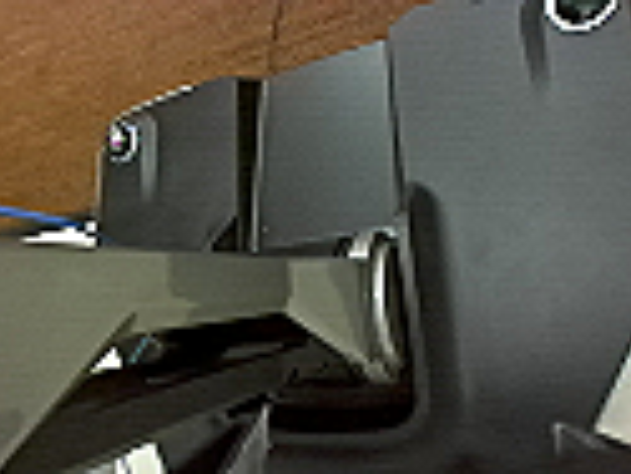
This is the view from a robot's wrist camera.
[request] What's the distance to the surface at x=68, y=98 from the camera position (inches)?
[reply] 38.4 in
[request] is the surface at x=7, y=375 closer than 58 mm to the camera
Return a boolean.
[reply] False
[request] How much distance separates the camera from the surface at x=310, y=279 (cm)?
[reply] 27.8 cm
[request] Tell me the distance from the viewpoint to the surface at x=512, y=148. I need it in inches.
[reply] 15.4 in
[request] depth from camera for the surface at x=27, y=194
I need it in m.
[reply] 1.102 m
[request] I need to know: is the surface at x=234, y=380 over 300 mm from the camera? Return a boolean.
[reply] False
